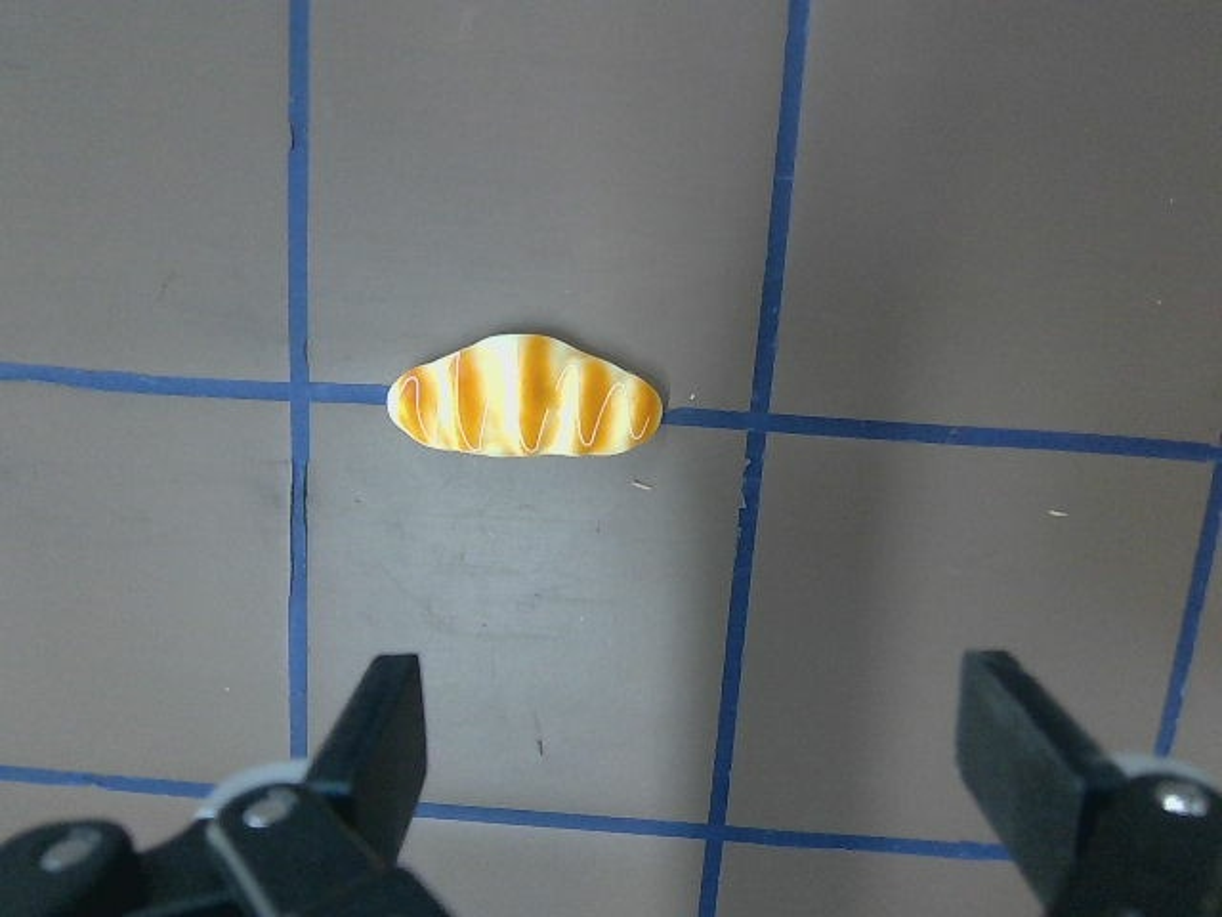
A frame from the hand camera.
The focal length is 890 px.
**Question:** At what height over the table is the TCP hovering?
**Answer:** About 310 millimetres

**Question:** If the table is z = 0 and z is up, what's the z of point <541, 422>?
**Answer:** About 32 millimetres

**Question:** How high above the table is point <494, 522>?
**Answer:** About 0 millimetres

